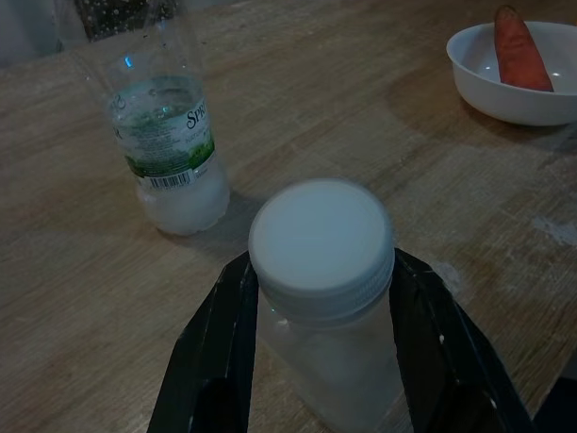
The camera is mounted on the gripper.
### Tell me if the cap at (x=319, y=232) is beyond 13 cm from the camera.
no

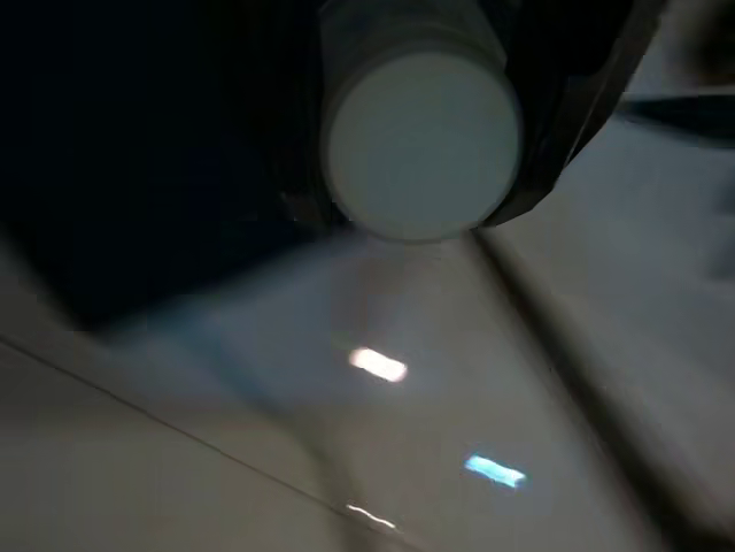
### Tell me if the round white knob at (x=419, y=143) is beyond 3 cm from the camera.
yes

